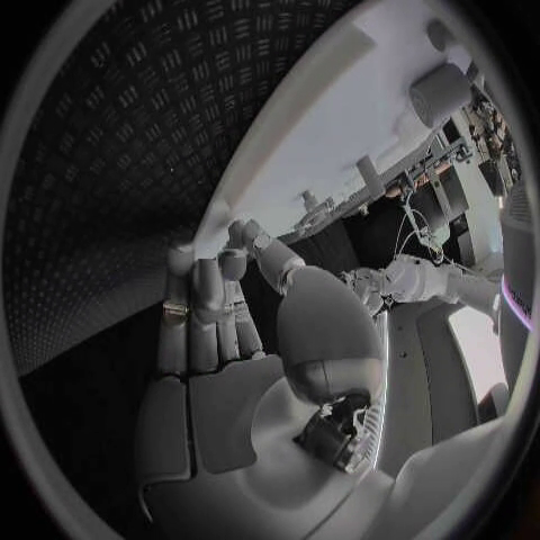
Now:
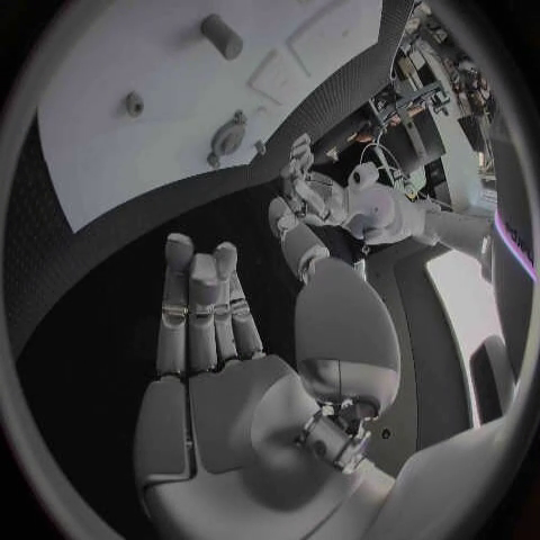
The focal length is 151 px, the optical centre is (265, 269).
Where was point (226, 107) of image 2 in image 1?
[326, 196]
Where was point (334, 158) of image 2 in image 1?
[364, 211]
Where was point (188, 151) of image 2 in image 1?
[289, 222]
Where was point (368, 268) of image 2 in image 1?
[391, 320]
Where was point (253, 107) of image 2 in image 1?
[338, 194]
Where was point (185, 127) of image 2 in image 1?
[300, 208]
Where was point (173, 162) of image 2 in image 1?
[277, 229]
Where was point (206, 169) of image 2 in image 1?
[288, 233]
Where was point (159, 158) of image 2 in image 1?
[273, 226]
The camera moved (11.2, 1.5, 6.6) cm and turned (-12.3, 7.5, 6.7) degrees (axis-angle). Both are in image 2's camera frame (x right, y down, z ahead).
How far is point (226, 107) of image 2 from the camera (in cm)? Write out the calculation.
In image 1: (326, 196)
Lens distortion: too large to triangulate
Estimated depth ≈ 15.5 cm
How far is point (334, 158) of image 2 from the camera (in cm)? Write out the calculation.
In image 1: (364, 211)
Lens distortion: too large to triangulate
Estimated depth ≈ 139.0 cm
